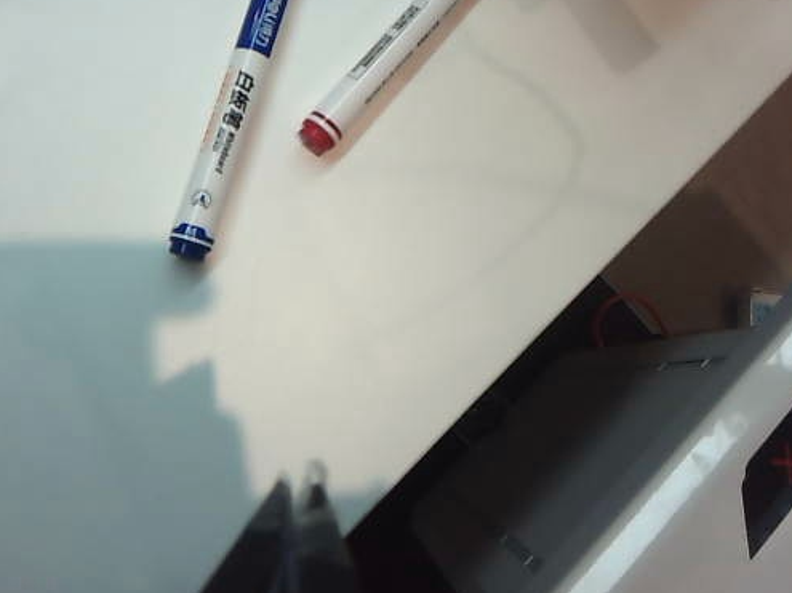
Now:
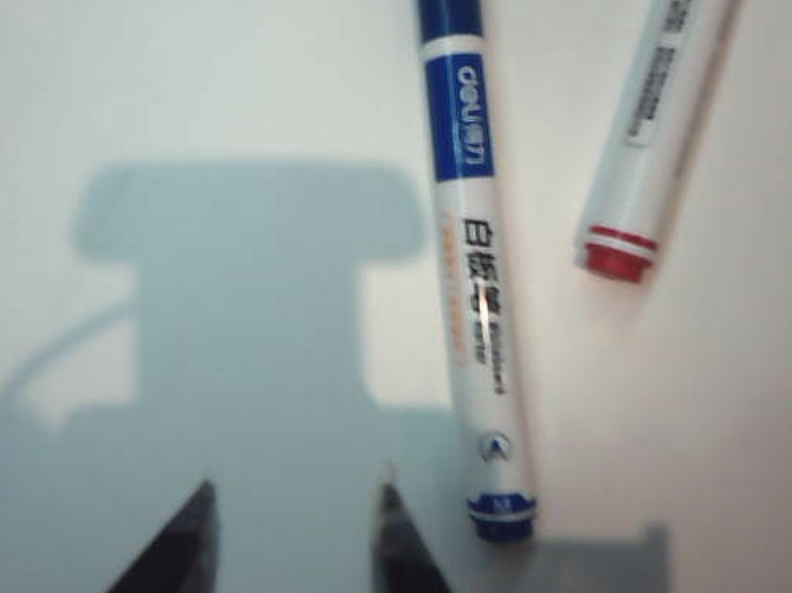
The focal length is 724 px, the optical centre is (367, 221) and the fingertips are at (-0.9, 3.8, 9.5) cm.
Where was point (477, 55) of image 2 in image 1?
out of view
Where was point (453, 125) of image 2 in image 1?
[258, 20]
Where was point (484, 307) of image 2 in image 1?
[230, 122]
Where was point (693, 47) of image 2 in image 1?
[401, 41]
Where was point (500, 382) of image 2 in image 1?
[221, 166]
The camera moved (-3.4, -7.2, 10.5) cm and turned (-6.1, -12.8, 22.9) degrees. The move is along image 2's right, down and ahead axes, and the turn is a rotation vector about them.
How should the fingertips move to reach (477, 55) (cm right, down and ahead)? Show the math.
Match in image 1: out of view, so can't triangulate
Estimated depth ≈ 16.8 cm
Right of the camera = (x − centre x) × depth ÷ focal length = (477 − 367) × 16.8 ÷ 724 = 2.6 cm
Down from the camera = (y − centre y) × depth ÷ focal length = (55 − 221) × 16.8 ÷ 724 = -3.9 cm
Offset = (right, down, depth) − fingertips = (2.6, -3.9, 16.8) − (-0.9, 3.8, 9.5) = (3.5, -7.7, 7.3) cm
If I closed now, would that point be between the fingertips? no
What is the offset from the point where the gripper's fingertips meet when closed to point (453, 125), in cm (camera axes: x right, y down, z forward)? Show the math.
Match in image 1: (258, 20)
Lens distortion: small
Without the rotation = (258, 20) rotated by (6.1, 12.8, -22.9) degrees = (330, -31)
Shift in y = -31 − 125 = -156 px
Pixels from centre = -31 − 221 = -252 px
Depth = (focal length × move down − pixels from centre × move ahead) ÷ shift = (724 × (-7.2) − (-252) × 10.5) ÷ (-156) = (-5212.8 − (-2646)) ÷ (-156) = -2566.8 ÷ (-156) = 16.5 cm
Right of the camera = (x − centre x) × depth ÷ focal length = (453 − 367) × 16.5 ÷ 724 = 2.0 cm
Down from the camera = (y − centre y) × depth ÷ focal length = (125 − 221) × 16.5 ÷ 724 = -2.2 cm
Offset = (right, down, depth) − fingertips = (2.0, -2.2, 16.5) − (-0.9, 3.8, 9.5) = (2.9, -6.0, 7.0) cm
If I closed now, would that point be between the fingertips? no
